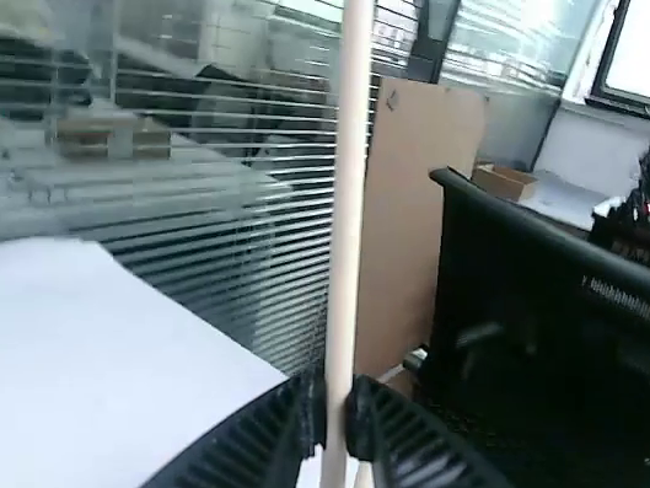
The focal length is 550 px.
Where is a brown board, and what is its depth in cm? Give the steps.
Location: (415, 209)
Opposite edges: (390, 368), (435, 85)
Span in pixels = sqrt((435 - 390)**2 + (368 - 85)**2) = 287 px
Real span ~ 65.8 cm
Depth = focal length * real span / span in pixels = 550 * 65.8 / 287 = 126.1 cm
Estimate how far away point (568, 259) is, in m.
0.492
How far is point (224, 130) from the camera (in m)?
0.907
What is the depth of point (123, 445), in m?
0.405
